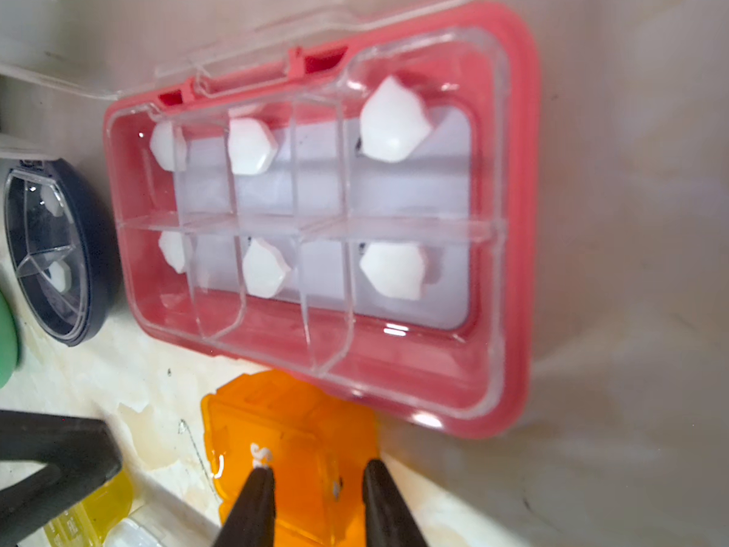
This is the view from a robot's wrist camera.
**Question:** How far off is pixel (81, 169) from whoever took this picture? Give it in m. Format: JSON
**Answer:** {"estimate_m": 0.156}

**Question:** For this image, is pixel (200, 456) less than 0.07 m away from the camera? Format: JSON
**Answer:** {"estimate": false}

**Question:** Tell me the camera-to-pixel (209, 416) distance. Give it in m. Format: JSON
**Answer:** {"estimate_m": 0.104}

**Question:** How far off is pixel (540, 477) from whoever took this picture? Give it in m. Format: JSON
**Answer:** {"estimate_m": 0.092}

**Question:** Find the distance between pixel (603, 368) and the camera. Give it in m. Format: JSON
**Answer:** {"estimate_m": 0.081}

